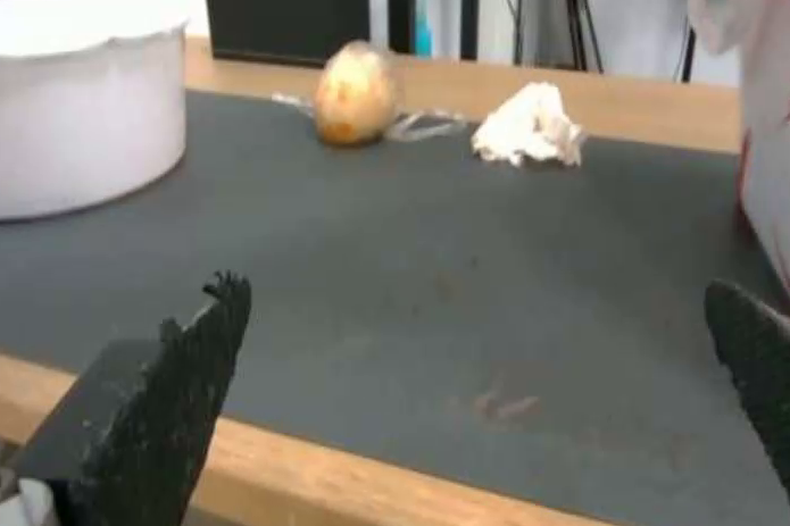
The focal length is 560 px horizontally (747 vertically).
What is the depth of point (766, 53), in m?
0.275
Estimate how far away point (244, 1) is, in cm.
76.4
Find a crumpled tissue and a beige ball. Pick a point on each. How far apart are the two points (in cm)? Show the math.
Crumpled tissue: at (530, 125), depth ≈ 52.1 cm
Beige ball: at (352, 93), depth ≈ 50.7 cm
Difference across the image ≈ 16.6 cm
Depth difference = 52.1 − 50.7 = 1.4 cm
Total distance = √(difference across the image² + depth difference²) = √(16.6² + 1.4²) = 16.7 cm
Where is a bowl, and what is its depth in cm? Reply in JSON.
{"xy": [27, 103], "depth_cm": 36.2}
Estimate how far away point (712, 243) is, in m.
0.392
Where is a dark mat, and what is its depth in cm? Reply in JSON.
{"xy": [400, 263], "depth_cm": 36.4}
